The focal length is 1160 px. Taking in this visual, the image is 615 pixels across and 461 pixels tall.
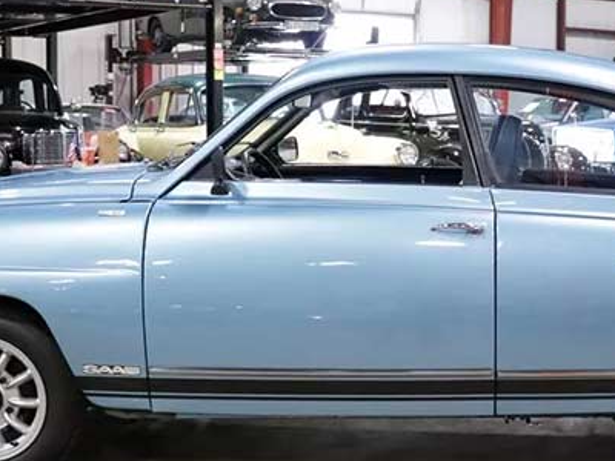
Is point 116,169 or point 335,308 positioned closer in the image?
point 335,308

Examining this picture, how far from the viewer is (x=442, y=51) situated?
433 centimetres

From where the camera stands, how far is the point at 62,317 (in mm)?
4222

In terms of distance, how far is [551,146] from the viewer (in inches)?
170

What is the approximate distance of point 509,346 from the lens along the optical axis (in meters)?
4.01

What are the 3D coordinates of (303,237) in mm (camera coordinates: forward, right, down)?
(4078, -11, 24)

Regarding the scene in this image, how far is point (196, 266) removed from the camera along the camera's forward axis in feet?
13.5

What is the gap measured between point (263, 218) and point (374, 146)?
73.4 inches

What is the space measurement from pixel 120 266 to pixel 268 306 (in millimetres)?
543

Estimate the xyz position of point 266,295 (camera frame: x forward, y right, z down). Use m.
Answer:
(4.08, -0.14, 0.23)

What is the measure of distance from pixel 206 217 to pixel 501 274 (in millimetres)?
1061

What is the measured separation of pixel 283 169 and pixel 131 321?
3.16ft

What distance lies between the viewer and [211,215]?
164 inches

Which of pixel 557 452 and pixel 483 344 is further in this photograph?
pixel 557 452

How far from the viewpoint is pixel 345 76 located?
14.3 feet

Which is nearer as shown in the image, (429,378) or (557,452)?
(429,378)

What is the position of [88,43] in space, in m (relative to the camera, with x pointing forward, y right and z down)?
(21.31, -3.88, -3.33)

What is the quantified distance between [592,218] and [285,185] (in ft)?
3.61

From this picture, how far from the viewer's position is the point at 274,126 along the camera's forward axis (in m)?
4.52

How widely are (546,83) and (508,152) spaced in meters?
0.30

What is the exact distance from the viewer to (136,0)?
730cm
